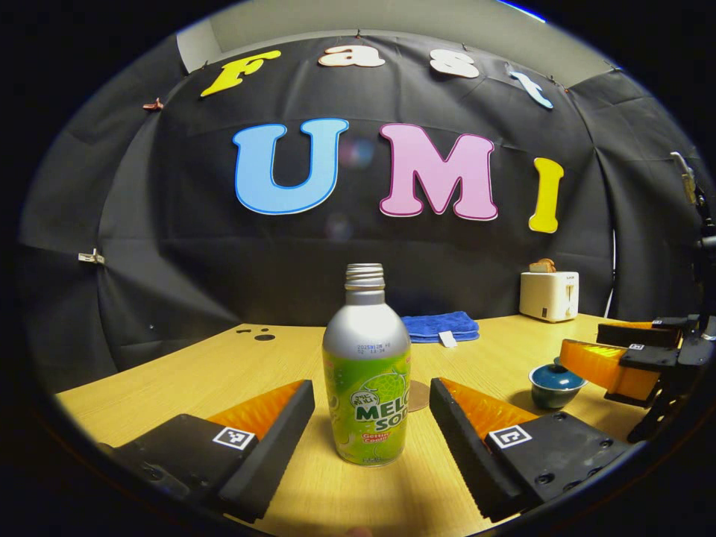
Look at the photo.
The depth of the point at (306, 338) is 55.9 centimeters.
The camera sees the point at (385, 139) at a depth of 58.5 centimeters.
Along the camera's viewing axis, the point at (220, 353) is 42.8 centimeters out.
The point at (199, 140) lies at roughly 54.3 centimeters from the camera.
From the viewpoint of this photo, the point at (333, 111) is 56.3 centimeters away.
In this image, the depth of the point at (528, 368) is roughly 31.5 centimeters.
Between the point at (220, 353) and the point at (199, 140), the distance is 73.0 centimeters.
